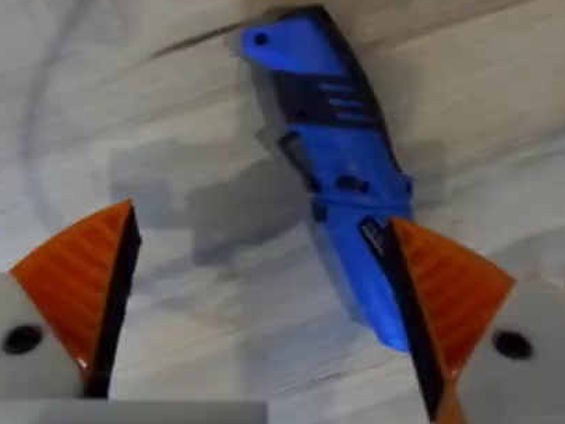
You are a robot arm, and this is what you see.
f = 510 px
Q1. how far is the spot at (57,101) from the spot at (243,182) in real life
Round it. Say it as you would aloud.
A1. Eleven centimetres.

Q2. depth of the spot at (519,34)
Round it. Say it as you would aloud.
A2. Thirty centimetres.

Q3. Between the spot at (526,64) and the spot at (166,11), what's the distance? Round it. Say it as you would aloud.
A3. Twenty-one centimetres.

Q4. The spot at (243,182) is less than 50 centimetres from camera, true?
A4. Yes.

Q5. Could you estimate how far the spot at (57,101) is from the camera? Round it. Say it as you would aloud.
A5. Twenty-six centimetres.

